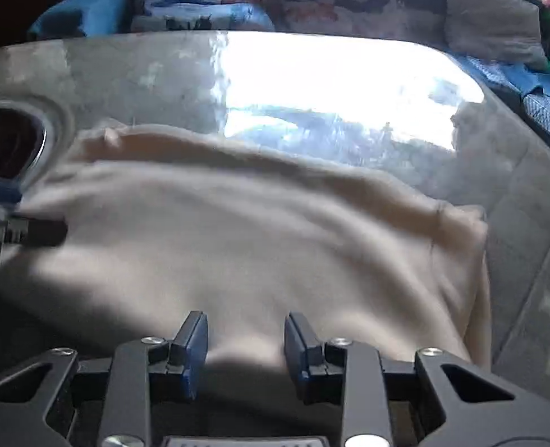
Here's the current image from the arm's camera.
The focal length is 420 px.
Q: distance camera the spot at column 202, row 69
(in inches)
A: 17.1 inches
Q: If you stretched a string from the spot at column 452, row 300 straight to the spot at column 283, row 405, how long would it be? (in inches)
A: 3.7 inches
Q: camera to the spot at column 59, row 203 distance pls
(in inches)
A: 8.6 inches
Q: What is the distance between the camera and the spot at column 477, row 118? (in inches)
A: 15.6 inches
